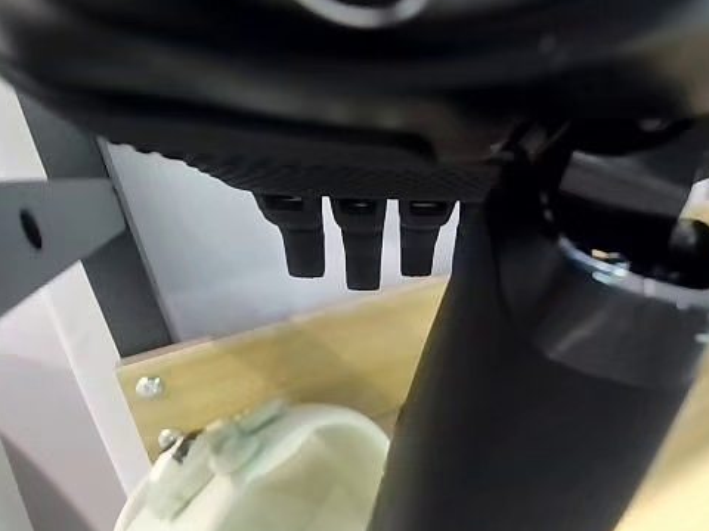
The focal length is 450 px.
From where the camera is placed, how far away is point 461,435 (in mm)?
64

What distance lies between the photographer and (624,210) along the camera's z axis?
0.055 metres

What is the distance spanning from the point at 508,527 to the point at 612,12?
0.069 m

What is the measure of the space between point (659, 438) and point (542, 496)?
18mm

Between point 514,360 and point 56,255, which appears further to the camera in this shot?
point 56,255

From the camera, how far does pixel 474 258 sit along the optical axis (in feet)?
0.199

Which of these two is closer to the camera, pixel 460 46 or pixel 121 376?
pixel 460 46

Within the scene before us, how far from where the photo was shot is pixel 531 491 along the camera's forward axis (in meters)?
0.061

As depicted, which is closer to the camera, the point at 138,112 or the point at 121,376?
the point at 138,112

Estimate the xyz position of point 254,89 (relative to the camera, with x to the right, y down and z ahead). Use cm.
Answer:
(-1.0, -1.9, 5.0)

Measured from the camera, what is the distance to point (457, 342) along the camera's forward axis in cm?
6.4

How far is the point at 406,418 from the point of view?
0.252 feet

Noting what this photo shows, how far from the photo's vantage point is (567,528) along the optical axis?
63 mm

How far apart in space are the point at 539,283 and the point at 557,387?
0.014 meters

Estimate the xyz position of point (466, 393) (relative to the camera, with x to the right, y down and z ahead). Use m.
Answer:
(0.016, 0.018, 0.062)

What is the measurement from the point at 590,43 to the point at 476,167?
0.021 m

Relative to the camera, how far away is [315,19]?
45 mm
